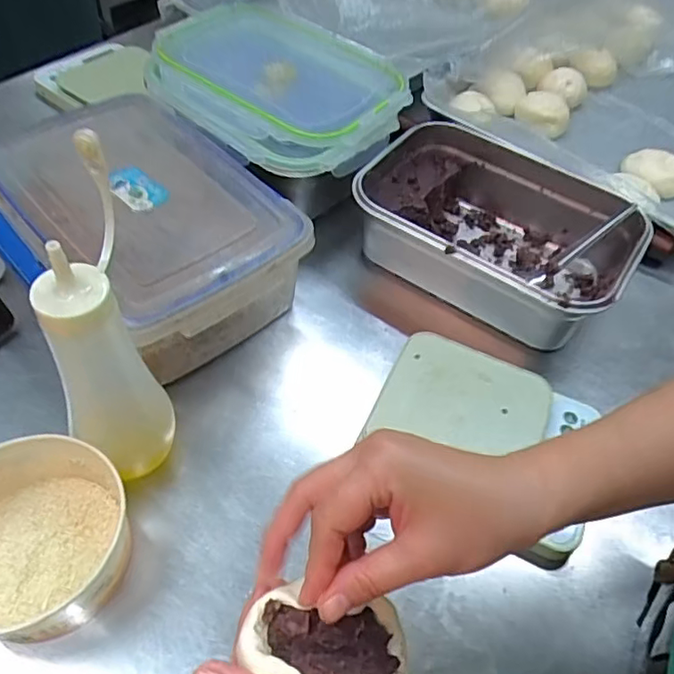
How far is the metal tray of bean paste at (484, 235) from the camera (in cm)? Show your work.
Edges: (361, 168), (619, 298)
Physical size ~ 31.6 cm
Size in pixels = sqrt((619 - 361)**2 + (298 - 168)**2) = 289 px
Focal length ~ 590 px
Distance = focal length * physical size / size in pixels = 590 * 31.6 / 289 = 64.5 cm
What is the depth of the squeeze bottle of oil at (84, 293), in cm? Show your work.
Edges: (73, 136), (164, 461)
Physical size ~ 23.9 cm
Size in pixels = sqrt((164 - 73)**2 + (461 - 136)**2) = 337 px
Distance = focal length * physical size / size in pixels = 590 * 23.9 / 337 = 41.8 cm
